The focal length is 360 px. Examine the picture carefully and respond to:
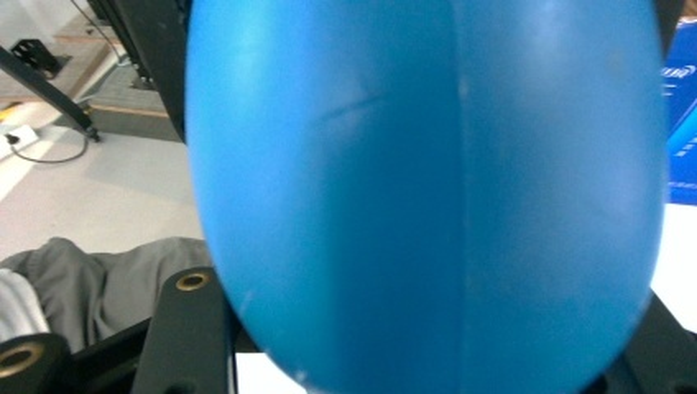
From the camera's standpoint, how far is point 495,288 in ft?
0.171

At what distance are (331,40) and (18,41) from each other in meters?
2.019

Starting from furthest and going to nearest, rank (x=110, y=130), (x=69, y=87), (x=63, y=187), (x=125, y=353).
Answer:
(x=69, y=87) → (x=110, y=130) → (x=63, y=187) → (x=125, y=353)

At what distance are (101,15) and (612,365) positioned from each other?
223.4 centimetres

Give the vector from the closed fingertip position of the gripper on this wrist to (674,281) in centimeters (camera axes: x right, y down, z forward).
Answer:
(24.2, 5.6, 15.9)

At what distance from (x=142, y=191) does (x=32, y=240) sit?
344mm

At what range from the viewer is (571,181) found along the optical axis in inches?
1.98

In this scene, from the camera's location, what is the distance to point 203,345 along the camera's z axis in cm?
6.0

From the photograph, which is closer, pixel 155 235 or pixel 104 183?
pixel 155 235

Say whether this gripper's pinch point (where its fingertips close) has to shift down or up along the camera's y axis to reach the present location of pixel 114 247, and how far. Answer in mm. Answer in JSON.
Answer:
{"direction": "down", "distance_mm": 141}

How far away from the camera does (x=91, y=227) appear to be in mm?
1113

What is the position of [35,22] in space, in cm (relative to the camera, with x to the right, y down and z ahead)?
(-144.0, -81.4, 164.2)

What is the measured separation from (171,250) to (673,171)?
49.6 cm

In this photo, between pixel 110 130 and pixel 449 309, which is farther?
pixel 110 130

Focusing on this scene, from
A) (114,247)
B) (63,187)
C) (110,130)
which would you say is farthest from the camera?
(110,130)

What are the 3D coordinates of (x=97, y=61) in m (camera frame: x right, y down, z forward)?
(-1.107, -0.607, 1.572)

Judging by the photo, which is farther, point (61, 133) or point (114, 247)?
point (61, 133)

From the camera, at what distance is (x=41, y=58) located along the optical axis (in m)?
1.474

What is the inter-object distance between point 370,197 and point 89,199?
4.632 ft

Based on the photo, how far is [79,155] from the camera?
4.221 feet

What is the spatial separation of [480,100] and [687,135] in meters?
0.314

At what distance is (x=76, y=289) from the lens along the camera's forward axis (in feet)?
1.219

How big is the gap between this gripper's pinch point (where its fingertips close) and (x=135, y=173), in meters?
1.339

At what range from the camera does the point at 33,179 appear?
1232 mm

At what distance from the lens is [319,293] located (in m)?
0.055

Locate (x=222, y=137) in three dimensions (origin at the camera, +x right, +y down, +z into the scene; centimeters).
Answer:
(-1.9, -0.9, 5.3)

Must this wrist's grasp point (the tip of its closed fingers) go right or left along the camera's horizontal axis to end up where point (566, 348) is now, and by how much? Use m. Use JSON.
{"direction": "right", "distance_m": 0.027}
